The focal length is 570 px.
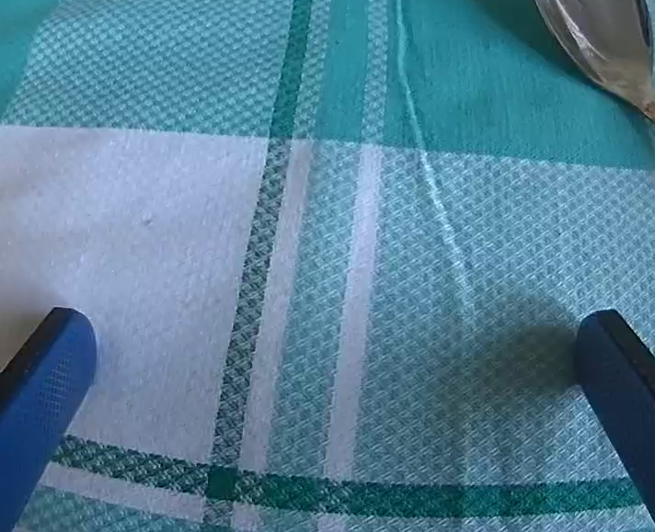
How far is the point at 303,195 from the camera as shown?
129 mm

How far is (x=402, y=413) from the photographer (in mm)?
111

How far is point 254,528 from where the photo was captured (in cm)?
10.2

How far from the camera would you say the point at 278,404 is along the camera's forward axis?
112mm

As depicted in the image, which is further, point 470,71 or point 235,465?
point 470,71

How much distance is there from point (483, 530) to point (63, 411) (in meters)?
0.08

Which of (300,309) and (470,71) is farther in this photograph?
(470,71)

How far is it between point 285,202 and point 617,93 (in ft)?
0.31

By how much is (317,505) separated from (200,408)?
0.03 metres

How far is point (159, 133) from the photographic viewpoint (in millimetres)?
135

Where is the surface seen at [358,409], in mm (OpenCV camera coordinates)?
(6, 29, 111)

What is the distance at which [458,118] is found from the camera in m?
0.14

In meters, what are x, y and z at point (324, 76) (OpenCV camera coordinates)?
(-0.001, -0.049, 0.141)

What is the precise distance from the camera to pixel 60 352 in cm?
9.9

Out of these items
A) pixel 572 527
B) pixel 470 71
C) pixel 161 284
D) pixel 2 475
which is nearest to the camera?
pixel 2 475

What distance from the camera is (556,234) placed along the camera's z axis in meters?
0.12

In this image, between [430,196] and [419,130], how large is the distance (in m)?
0.02

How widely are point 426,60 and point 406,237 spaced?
5.3 centimetres

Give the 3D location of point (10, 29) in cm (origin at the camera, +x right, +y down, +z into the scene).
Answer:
(-10.3, -7.1, 15.0)

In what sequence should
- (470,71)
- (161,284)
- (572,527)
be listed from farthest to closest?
1. (470,71)
2. (161,284)
3. (572,527)

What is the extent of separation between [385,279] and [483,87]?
0.06 meters

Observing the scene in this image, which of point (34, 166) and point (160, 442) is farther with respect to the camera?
point (34, 166)

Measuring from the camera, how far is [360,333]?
0.383 feet
